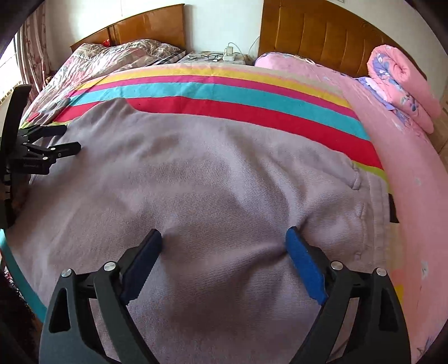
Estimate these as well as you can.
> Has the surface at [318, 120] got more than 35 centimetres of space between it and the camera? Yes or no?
No
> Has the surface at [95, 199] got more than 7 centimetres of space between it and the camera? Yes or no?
Yes
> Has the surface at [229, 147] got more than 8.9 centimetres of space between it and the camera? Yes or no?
Yes
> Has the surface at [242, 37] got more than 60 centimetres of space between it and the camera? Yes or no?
Yes
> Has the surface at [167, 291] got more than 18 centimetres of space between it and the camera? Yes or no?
No
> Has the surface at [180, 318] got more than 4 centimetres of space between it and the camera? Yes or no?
Yes
